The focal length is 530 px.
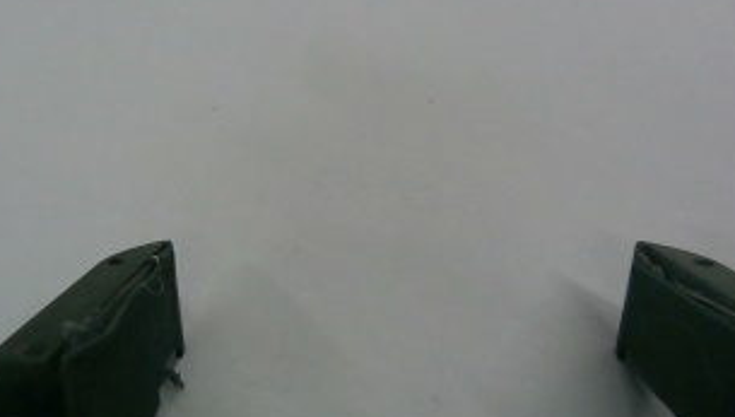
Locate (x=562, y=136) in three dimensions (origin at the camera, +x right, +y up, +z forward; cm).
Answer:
(4.8, 1.8, 13.2)

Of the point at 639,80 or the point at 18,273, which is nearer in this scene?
the point at 18,273

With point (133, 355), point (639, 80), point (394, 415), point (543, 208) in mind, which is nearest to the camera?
point (133, 355)

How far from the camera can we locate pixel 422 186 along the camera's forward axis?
12.2 centimetres

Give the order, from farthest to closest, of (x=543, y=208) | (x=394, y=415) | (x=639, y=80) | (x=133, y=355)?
(x=639, y=80)
(x=543, y=208)
(x=394, y=415)
(x=133, y=355)

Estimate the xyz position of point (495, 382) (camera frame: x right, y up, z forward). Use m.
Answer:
(0.025, -0.034, 0.100)

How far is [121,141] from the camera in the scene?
127 mm

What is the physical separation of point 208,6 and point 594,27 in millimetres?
110

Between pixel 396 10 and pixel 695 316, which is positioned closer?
pixel 695 316

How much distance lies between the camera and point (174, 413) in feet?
0.31

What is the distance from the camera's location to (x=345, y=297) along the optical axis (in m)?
0.11

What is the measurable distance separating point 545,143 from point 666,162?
0.096 feet

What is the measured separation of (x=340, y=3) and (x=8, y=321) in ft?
0.38

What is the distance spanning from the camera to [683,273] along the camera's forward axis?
0.08 meters

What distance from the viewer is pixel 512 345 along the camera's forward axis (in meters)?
0.10

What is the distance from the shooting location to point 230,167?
0.406 ft

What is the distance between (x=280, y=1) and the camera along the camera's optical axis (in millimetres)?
154

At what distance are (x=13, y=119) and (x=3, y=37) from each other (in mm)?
31

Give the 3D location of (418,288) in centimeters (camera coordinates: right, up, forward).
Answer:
(1.1, -1.7, 10.9)

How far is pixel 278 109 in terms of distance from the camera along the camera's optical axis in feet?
0.44

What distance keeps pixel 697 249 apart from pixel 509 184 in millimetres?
43

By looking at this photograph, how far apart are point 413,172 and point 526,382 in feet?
0.17

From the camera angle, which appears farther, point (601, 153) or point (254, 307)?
point (601, 153)
